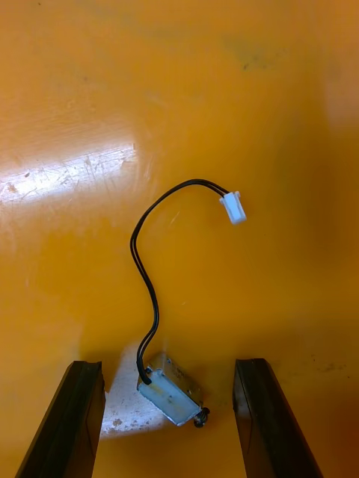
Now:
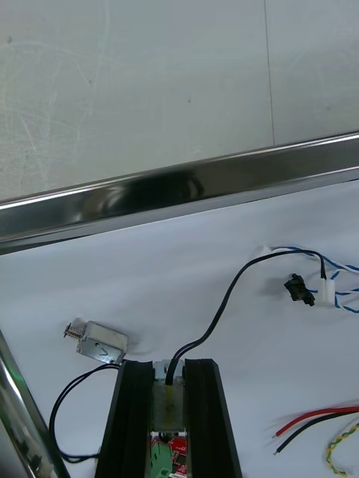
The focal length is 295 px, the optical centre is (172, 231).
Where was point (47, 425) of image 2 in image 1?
out of view
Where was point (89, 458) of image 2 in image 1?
out of view
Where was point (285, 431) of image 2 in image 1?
out of view
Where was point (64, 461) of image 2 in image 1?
out of view
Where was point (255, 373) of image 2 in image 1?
out of view
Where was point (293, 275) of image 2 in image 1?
out of view
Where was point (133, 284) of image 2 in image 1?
out of view
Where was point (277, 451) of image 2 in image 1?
out of view
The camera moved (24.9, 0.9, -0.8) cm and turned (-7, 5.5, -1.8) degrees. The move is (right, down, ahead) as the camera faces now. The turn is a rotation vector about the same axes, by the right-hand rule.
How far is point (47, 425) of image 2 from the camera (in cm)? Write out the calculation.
Match in image 1: out of view, so can't triangulate
Estimated depth ≈ 15.4 cm
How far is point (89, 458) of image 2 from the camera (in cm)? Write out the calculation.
Match in image 1: out of view, so can't triangulate
Estimated depth ≈ 16.4 cm
